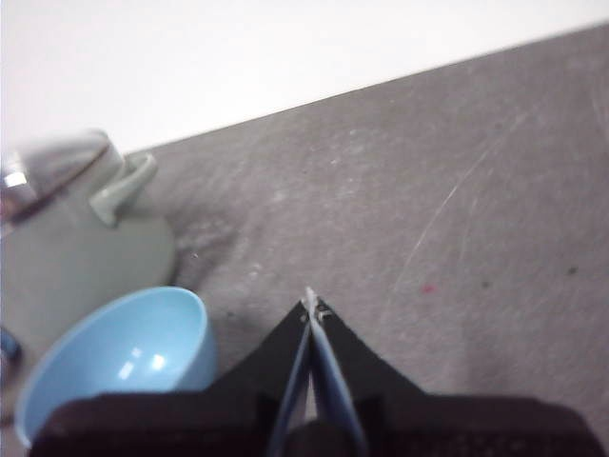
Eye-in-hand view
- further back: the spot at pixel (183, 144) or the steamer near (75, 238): spot at pixel (183, 144)
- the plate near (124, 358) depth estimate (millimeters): 310
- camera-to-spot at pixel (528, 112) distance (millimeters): 471
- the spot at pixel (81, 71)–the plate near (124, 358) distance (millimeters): 674
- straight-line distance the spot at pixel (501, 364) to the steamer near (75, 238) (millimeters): 287
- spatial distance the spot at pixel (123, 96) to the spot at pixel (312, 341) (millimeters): 829
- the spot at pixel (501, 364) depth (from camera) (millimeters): 240
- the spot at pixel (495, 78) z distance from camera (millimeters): 583
